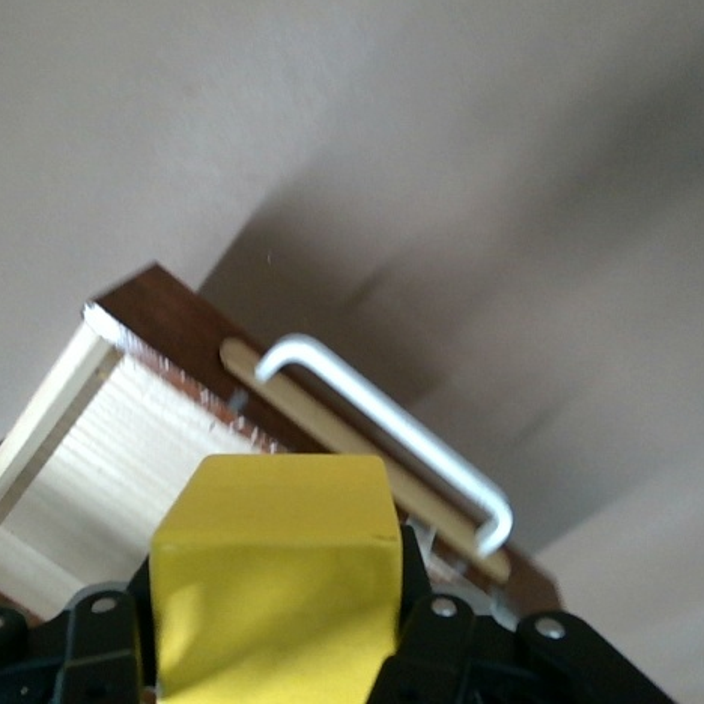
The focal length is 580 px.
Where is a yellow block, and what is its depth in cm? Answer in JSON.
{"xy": [276, 552], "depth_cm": 11.7}
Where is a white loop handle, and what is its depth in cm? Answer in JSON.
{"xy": [295, 349], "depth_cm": 28.9}
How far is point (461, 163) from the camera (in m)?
0.38
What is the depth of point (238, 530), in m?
0.12
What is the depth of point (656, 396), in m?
0.42
